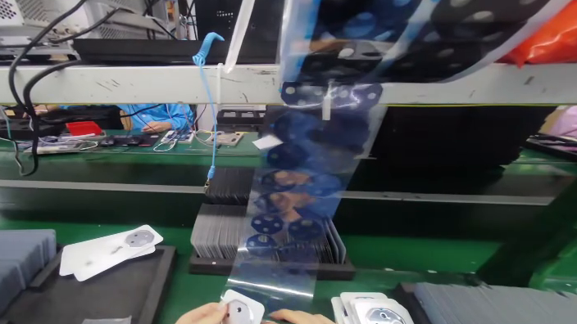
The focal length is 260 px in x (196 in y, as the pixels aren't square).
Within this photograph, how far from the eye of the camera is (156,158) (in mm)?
1073

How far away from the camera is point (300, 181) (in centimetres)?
36.6

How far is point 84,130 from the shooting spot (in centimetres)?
110.2

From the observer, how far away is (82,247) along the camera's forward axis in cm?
43.2

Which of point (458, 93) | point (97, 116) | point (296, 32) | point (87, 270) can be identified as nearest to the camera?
point (296, 32)

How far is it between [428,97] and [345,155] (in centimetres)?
11.4

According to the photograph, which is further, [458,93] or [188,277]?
[188,277]

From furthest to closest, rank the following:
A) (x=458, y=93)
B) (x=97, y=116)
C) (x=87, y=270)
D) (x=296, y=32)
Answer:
(x=97, y=116) → (x=87, y=270) → (x=458, y=93) → (x=296, y=32)

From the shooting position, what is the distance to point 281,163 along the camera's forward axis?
34.4 centimetres

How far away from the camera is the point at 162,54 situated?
0.291 metres

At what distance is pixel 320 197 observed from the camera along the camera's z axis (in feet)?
1.282

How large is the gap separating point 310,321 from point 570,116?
210.5cm

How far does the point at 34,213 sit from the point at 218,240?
1.529 metres

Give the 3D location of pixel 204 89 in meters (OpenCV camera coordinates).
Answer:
(-0.095, -0.108, 0.289)

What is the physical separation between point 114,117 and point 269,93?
1872mm

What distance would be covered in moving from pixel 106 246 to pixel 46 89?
0.391 m

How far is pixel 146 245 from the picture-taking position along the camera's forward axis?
0.458 metres

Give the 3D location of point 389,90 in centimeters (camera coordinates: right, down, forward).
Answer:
(10.1, -10.0, 32.0)

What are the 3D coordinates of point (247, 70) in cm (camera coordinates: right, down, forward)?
(-4.5, -12.9, 28.7)

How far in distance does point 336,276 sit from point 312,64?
1.582 feet

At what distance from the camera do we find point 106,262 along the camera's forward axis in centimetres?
40.6

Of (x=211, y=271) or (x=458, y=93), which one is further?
(x=211, y=271)

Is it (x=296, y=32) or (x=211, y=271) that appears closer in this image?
(x=296, y=32)
